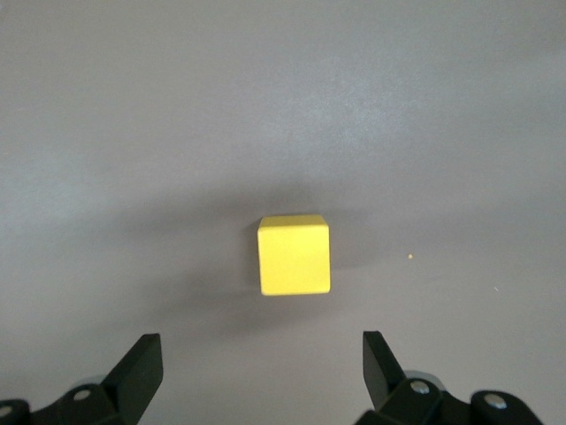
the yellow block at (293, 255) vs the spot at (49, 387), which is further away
spot at (49, 387)
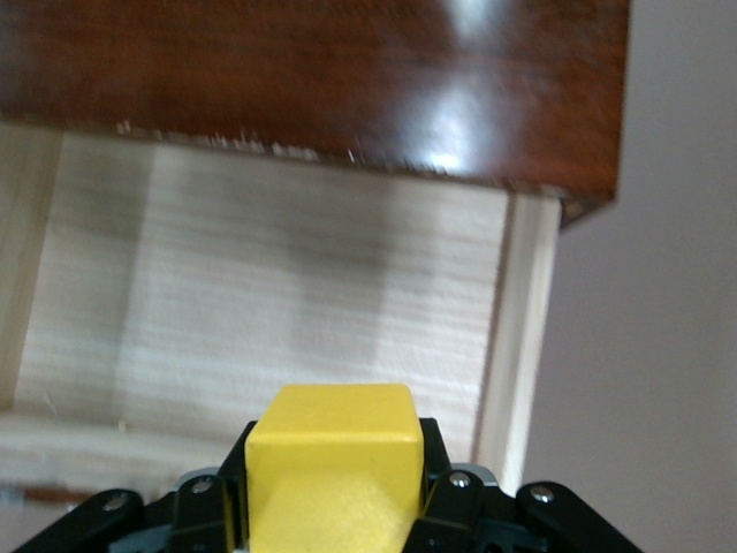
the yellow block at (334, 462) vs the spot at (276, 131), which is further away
spot at (276, 131)
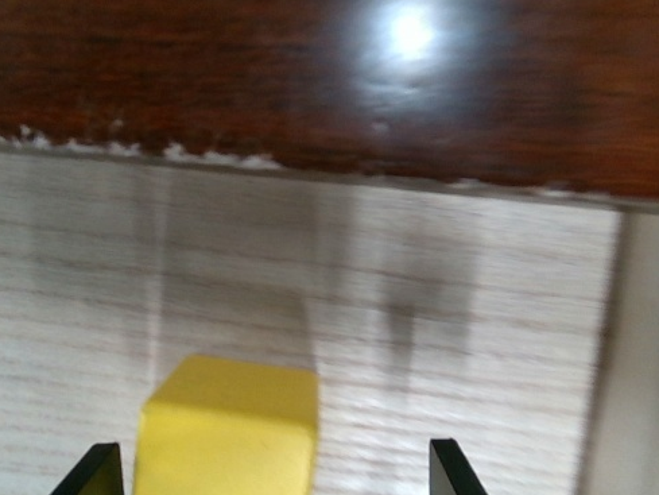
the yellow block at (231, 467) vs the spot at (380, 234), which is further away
spot at (380, 234)
